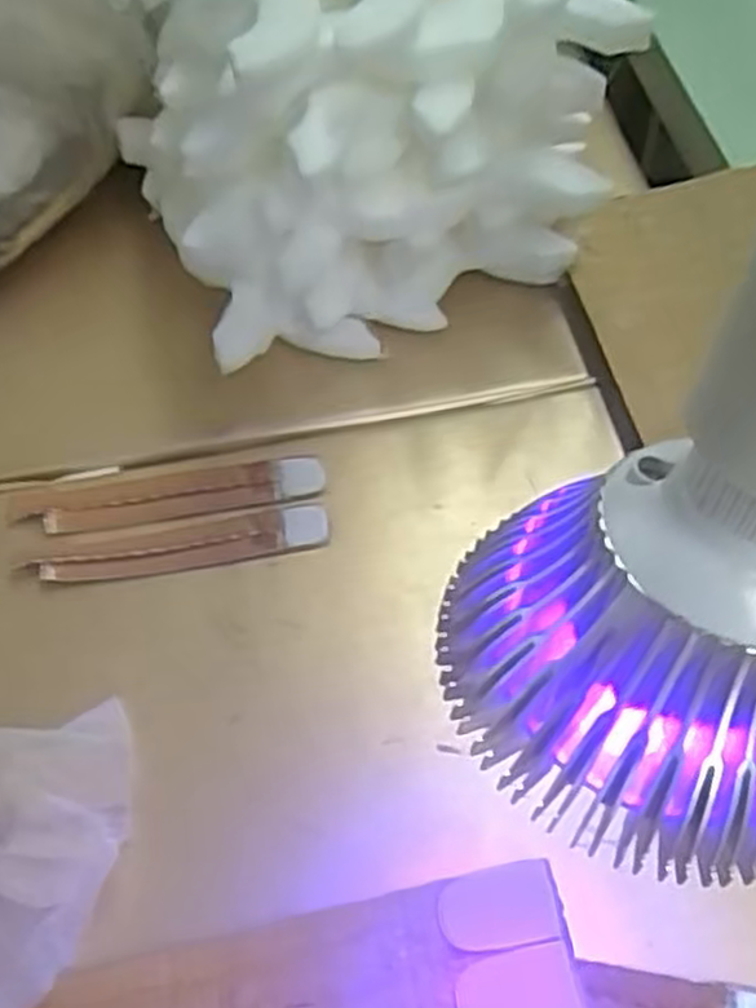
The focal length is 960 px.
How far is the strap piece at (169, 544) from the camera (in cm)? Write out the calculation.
Opposite edges: (20, 570), (328, 523)
True span ≈ 15.4 cm
Span in the image = √((328 - 20)² + (570 - 523)²) = 312 px
Depth = focal length · true span / span in the image = 960 · 15.4 / 312 = 47.4 cm
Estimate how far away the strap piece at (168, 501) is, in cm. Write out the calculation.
Opposite edges: (11, 517), (324, 472)
True span ≈ 16.2 cm
Span in the image = √((324 - 11)² + (517 - 472)²) = 316 px
Depth = focal length · true span / span in the image = 960 · 16.2 / 316 = 49.2 cm
